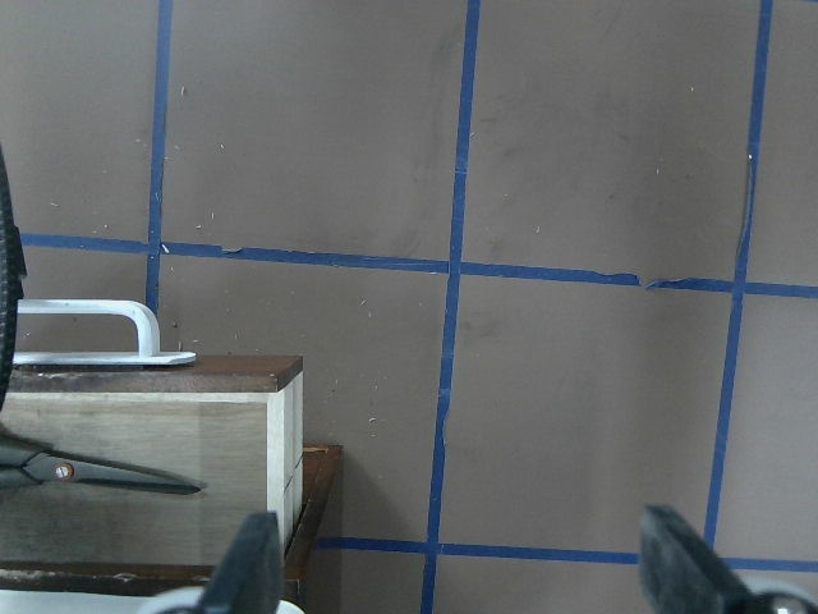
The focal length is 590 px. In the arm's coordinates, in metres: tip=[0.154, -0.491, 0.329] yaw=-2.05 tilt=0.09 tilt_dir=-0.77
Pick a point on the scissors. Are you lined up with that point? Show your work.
Scissors: at (27, 463)
Going straight down, the gripper lands at: (419, 373)
Gap right in the image: about -0.218 m
Gap up in the image: about -0.024 m
Image right, in the arm's axes = (cos(yaw), sin(yaw)) = (cos(-2.05), sin(-2.05)) = (-0.461, -0.887)
Image up, in the arm's axes = (-sin(yaw), cos(yaw)) = (0.887, -0.461)
Move = gap right * image right + gap up * image up = -0.218 * (-0.461, -0.887) + (-0.024) * (0.887, -0.461) = (0.079, 0.204) m
New position = tip + move = (0.154, -0.491) + (0.079, 0.204) = (0.233, -0.287) m
Length of the move = sqrt(0.079^2 + 0.204^2) = 0.219 m
Lined up (within 0.02 m)? 0.219 >= 0.02, so no
